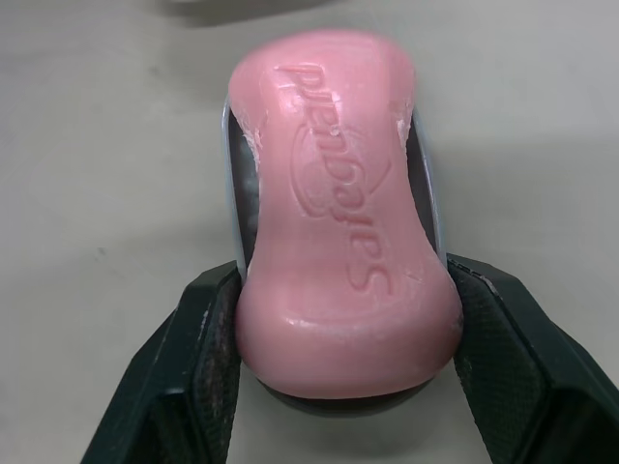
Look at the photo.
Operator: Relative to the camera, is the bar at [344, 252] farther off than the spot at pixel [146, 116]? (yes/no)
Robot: no
